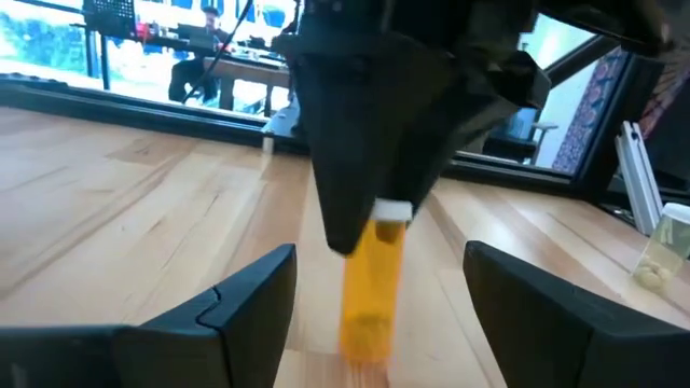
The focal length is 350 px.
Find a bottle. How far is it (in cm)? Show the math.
Position in the image: (373, 291)
Endpoints: (342, 290), (396, 297)
Apparent size = √((396 - 342)² + (297 - 290)²) = 54 px
Real size ≈ 2.3 cm
Distance = focal length · real size / apparent size = 350 · 2.3 / 54 = 14.9 cm
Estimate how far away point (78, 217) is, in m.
0.20
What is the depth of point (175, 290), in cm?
16.4
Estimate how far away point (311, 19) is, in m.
0.11
